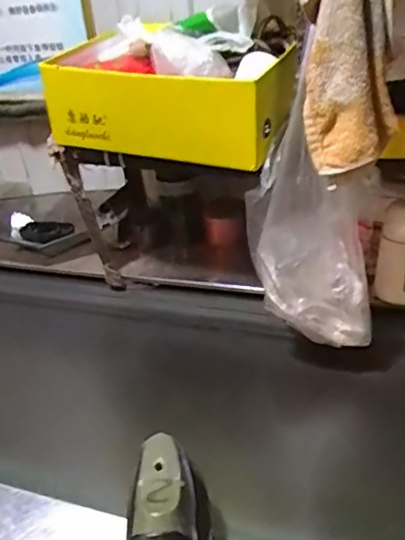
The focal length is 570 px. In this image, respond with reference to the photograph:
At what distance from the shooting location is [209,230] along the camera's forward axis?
1.13 metres

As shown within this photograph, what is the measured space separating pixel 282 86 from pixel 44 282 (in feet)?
1.97

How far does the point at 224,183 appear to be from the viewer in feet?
3.56

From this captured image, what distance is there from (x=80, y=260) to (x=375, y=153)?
0.66 metres

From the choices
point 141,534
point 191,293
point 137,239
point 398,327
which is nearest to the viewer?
point 141,534

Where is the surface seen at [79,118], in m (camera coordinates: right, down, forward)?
(-0.190, -0.236, 0.875)

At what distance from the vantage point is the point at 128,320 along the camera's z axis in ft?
3.48

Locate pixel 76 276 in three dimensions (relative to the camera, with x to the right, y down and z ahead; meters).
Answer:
(-0.248, 0.013, 1.103)

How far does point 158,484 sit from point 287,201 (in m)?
0.41

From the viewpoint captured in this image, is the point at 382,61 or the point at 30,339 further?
the point at 30,339

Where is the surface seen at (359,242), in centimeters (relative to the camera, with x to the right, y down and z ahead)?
(20.7, -3.6, 76.8)

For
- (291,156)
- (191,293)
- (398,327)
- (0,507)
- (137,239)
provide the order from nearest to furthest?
1. (0,507)
2. (291,156)
3. (398,327)
4. (191,293)
5. (137,239)

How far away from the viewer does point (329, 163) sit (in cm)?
65.3

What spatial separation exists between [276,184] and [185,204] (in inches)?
14.47

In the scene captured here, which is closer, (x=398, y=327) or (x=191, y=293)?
(x=398, y=327)

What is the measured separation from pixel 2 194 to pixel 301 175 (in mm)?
792

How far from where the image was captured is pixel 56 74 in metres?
0.78

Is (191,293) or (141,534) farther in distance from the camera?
(191,293)

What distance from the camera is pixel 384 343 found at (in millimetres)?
858

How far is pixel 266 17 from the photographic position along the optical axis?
2.815 ft

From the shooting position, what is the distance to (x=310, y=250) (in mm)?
760

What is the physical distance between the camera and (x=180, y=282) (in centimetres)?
100.1

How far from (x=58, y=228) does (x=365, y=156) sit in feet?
2.37
